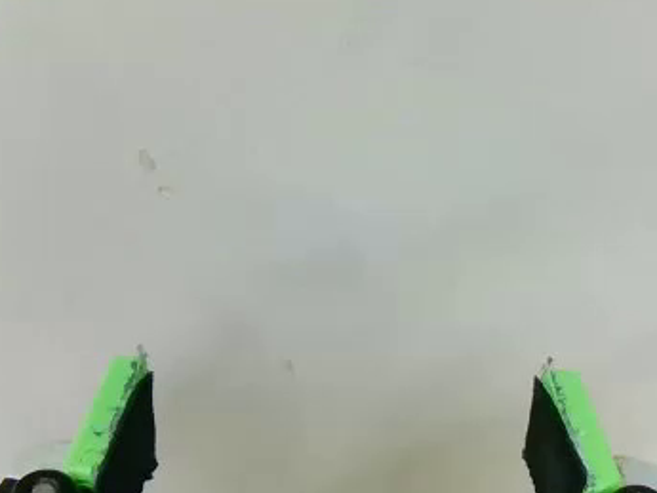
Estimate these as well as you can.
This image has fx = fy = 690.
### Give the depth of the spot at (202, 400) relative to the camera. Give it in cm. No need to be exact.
approximately 25 cm

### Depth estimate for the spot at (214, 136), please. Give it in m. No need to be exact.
approximately 0.25 m

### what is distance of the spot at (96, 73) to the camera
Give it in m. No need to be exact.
approximately 0.26 m

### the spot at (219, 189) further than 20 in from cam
nope

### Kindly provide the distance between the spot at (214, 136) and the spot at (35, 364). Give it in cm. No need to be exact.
approximately 12 cm

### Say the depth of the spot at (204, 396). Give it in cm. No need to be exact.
approximately 25 cm

